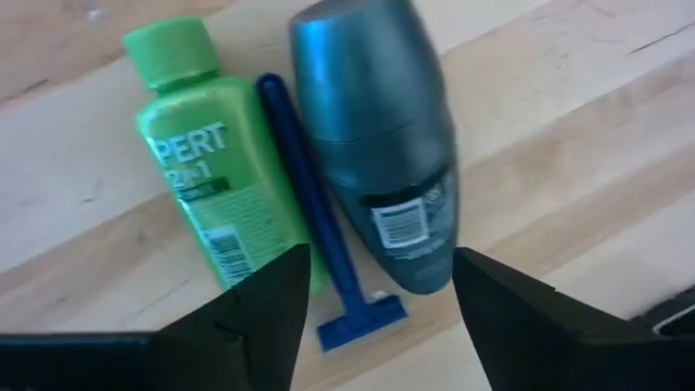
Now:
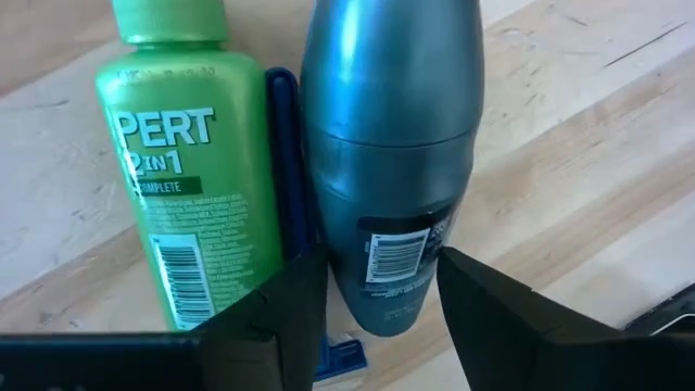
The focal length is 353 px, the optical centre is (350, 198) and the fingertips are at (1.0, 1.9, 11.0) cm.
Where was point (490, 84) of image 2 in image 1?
[524, 64]
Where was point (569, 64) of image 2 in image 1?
[596, 50]
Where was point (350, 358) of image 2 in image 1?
[390, 312]
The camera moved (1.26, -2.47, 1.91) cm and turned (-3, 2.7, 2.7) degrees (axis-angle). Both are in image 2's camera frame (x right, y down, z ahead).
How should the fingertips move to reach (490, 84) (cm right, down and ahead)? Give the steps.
In image 1: (524, 64)
Lens distortion: small
Without the rotation = (524, 64) rotated by (3, -2.7, -2.7) degrees = (500, 38)
Parallax in y = 38 - 84 = -46 px
Pixels from centre = 38 - 198 = -160 px
Depth = (focal length · move down - pixels from centre · move ahead) / parallax = (353 · (-2.47) - (-160) · 1.91) / (-46) = (-871.91 - (-305.6)) / (-46) = -566.31 / (-46) = 12.3 cm
Right of the camera = (x - centre x) · depth / focal length = (490 - 350) · 12.3 / 353 = 4.9 cm
Down from the camera = (y - centre y) · depth / focal length = (84 - 198) · 12.3 / 353 = -4.0 cm
Offset = (right, down, depth) - fingertips = (4.9, -4.0, 12.3) - (1.0, 1.9, 11.0) = (3.9, -5.9, 1.3) cm
Would closing now pinch that exact spot? no
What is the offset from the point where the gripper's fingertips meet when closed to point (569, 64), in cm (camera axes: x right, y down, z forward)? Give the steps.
In image 1: (596, 50)
Lens distortion: small
Without the rotation = (596, 50) rotated by (3, -2.7, -2.7) degrees = (570, 22)
Parallax in y = 22 - 64 = -42 px
Pixels from centre = 22 - 198 = -176 px
Depth = (focal length · move down - pixels from centre · move ahead) / parallax = (353 · (-2.47) - (-176) · 1.91) / (-42) = (-871.91 - (-336.16)) / (-42) = -535.75 / (-42) = 12.8 cm
Right of the camera ≈ 8.1 cm
Down from the camera ≈ -4.9 cm
Offset = (right, down, depth) - fingertips = (8.1, -4.9, 12.8) - (1.0, 1.9, 11.0) = (7.1, -6.8, 1.8) cm
Would closing now pinch that exact spot? no
